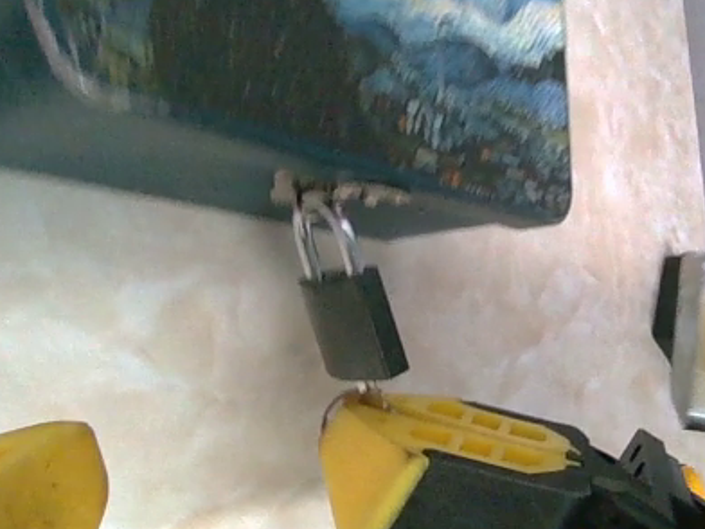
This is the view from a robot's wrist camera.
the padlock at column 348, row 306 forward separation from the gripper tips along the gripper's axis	0.082 m
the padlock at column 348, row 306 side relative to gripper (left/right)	left
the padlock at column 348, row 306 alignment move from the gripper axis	0.028 m left, then 0.031 m down
